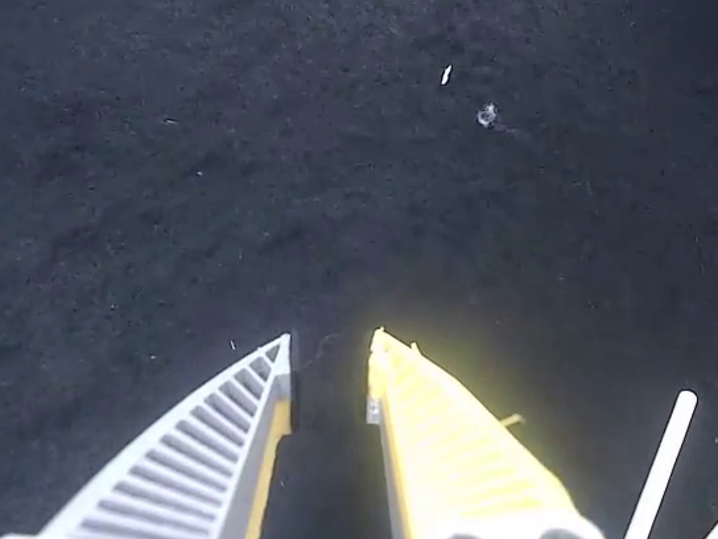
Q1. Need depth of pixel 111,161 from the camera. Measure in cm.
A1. 18 cm

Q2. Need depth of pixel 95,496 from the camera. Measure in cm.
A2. 9 cm

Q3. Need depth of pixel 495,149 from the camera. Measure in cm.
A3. 21 cm

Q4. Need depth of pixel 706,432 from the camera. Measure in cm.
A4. 20 cm

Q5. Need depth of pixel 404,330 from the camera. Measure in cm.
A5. 18 cm

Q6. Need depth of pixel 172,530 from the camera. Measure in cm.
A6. 8 cm

